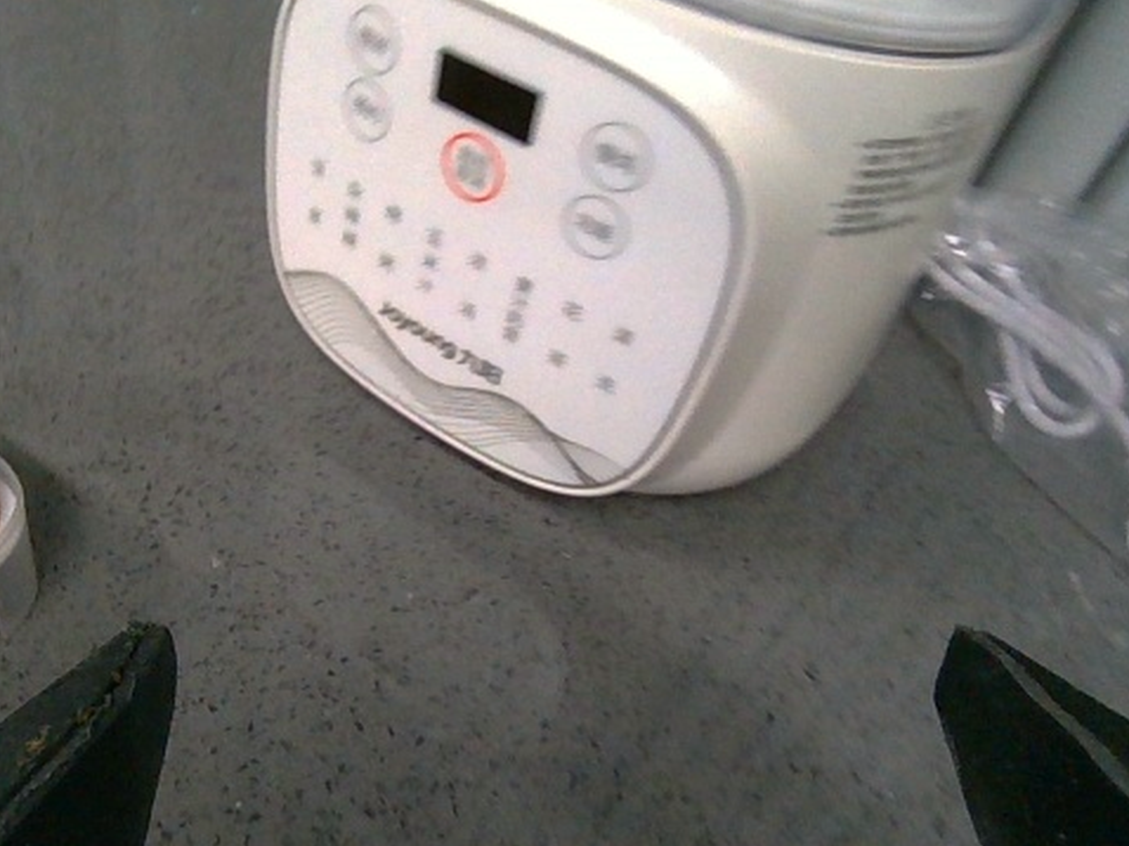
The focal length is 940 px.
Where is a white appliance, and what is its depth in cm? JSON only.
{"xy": [622, 159], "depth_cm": 21.5}
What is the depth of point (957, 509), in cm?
34.6
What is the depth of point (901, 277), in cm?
25.3
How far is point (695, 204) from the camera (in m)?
0.21
